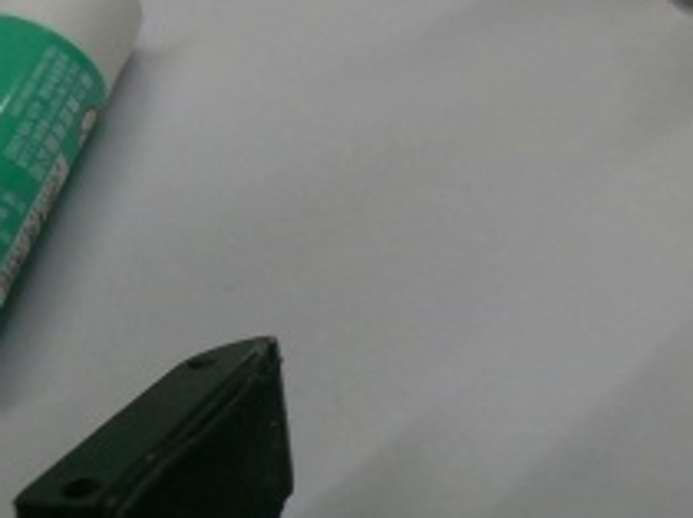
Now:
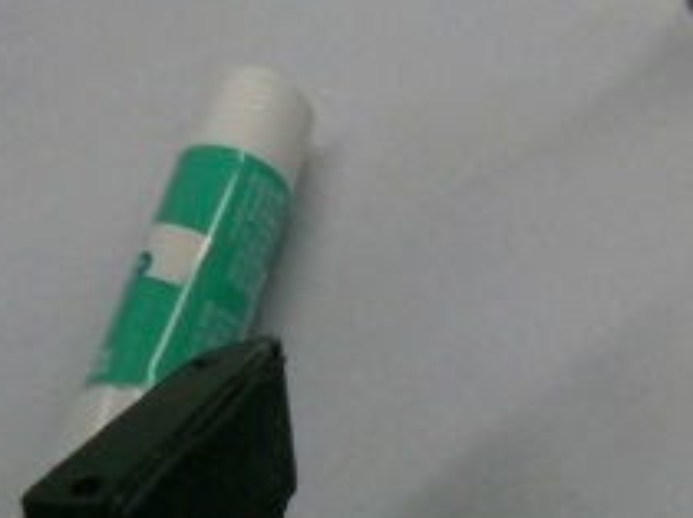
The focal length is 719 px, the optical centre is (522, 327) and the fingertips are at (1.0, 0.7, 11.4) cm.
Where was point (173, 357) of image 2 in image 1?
out of view
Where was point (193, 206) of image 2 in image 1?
out of view
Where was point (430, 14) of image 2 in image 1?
out of view
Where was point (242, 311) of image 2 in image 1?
[28, 193]
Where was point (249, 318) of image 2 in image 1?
[40, 204]
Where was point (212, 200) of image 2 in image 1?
[6, 75]
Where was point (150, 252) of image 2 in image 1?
out of view
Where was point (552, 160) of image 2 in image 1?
[411, 65]
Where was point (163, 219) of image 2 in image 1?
out of view
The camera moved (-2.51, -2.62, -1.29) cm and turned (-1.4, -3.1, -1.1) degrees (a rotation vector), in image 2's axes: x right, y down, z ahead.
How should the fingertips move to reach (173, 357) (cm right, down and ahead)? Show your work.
In image 1: out of view, so can't triangulate
Depth by eye ≈ 13.3 cm
Right of the camera = (x − centre x) × depth / focal length = (173 − 522) × 13.3 / 719 = -6.5 cm
Down from the camera = (y − centre y) × depth / focal length = (357 − 327) × 13.3 / 719 = 0.6 cm
Offset = (right, down, depth) − fingertips = (-6.5, 0.6, 13.3) − (1.0, 0.7, 11.4) = (-7.5, -0.1, 1.9) cm
Between the fingers? no
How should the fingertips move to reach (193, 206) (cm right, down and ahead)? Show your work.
In image 1: out of view, so can't triangulate
Depth by eye ≈ 14.7 cm
Right of the camera = (x − centre x) × depth / focal length = (193 − 522) × 14.7 / 719 = -6.7 cm
Down from the camera = (y − centre y) × depth / focal length = (206 − 327) × 14.7 / 719 = -2.5 cm
Offset = (right, down, depth) − fingertips = (-6.7, -2.5, 14.7) − (1.0, 0.7, 11.4) = (-7.7, -3.2, 3.3) cm
Between the fingers? no
